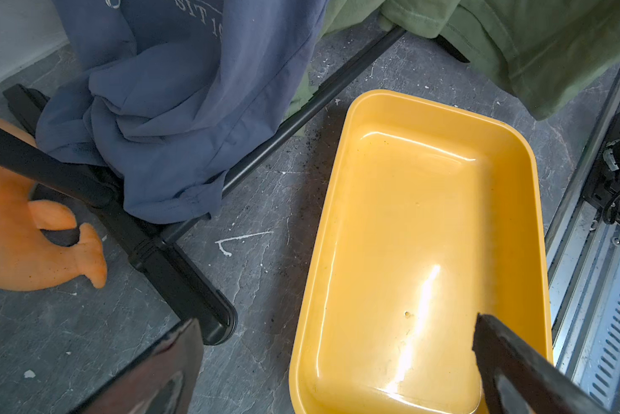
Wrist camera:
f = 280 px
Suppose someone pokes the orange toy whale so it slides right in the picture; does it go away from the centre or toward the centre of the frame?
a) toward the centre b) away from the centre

a

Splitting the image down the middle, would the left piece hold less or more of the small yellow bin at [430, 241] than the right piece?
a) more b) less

b

